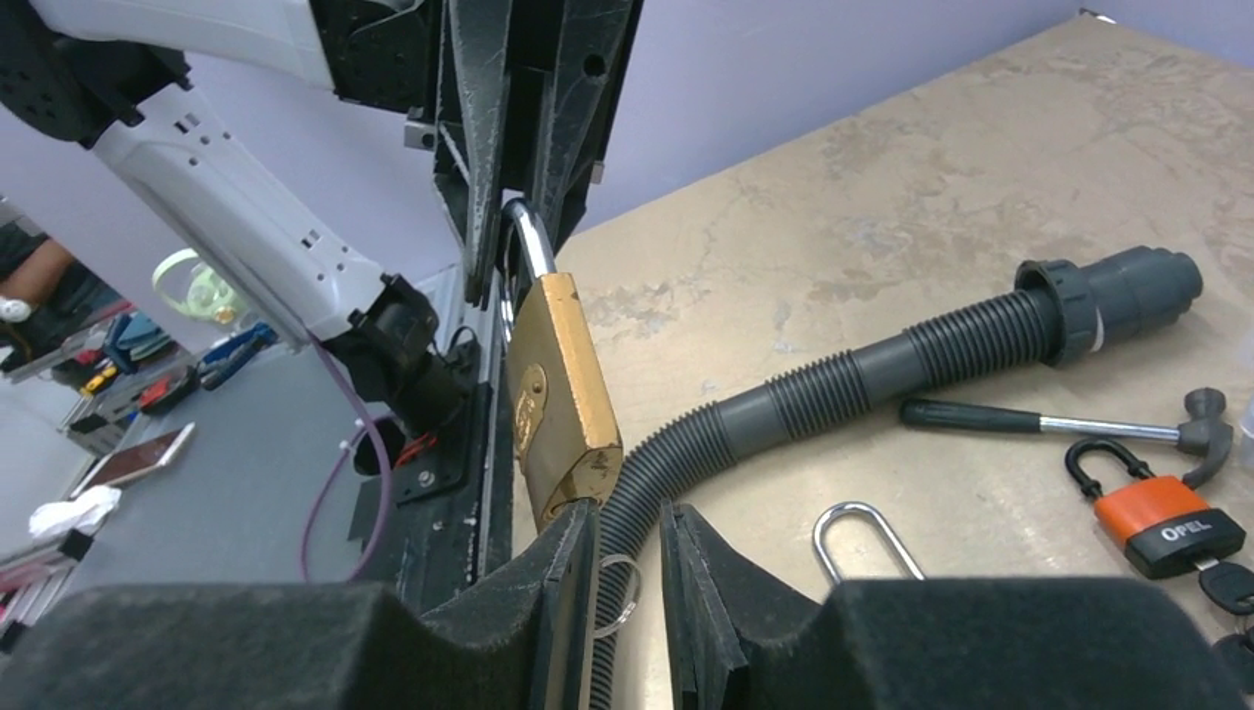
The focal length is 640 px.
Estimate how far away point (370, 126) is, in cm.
73.9
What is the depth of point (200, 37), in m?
0.34
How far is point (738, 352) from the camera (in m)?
0.55
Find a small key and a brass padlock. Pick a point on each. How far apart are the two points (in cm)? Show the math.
Small key: pixel (1225, 580), depth: about 29.2 cm
Brass padlock: pixel (568, 443), depth: about 14.8 cm
Offset across the image: about 29.8 cm
Depth offset = 29.2 - 14.8 = 14.4 cm
Distance = sqrt(offset across the image^2 + depth offset^2) = sqrt(29.8^2 + 14.4^2) = 33.1 cm
